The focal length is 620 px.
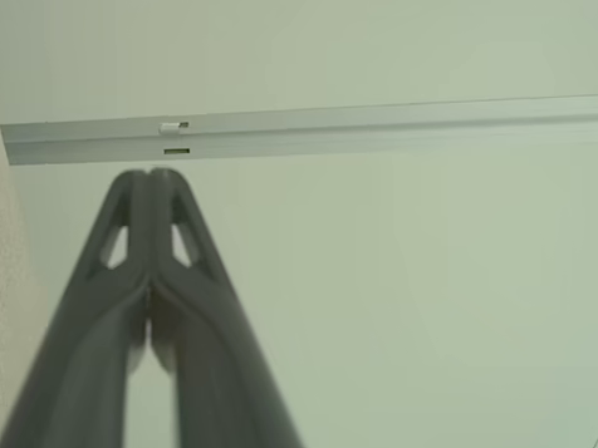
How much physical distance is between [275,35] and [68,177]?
338 millimetres

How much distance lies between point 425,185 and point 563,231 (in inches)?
9.16

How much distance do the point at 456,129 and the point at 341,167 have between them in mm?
149

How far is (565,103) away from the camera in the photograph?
0.852m

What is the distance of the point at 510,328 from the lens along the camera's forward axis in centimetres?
112.0

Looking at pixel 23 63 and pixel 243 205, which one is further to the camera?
pixel 243 205

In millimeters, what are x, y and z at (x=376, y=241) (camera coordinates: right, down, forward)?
(107, 23, 955)

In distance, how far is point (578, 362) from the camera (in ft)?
3.944

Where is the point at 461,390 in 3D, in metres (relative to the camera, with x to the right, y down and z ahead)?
(0.272, 0.287, 1.209)

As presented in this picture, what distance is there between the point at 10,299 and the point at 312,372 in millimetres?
761

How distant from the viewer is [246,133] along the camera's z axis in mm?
797

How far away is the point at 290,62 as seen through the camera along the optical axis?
74.3 centimetres

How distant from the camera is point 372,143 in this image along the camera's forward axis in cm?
83.7

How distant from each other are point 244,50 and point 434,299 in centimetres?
52.8

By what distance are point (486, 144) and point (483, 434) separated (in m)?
0.658

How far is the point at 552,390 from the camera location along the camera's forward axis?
1247 millimetres

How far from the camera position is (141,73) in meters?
0.715

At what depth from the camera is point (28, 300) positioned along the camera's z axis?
460mm

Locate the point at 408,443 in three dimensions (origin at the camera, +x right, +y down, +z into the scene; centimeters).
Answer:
(19.6, 41.0, 128.8)

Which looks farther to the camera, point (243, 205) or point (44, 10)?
point (243, 205)
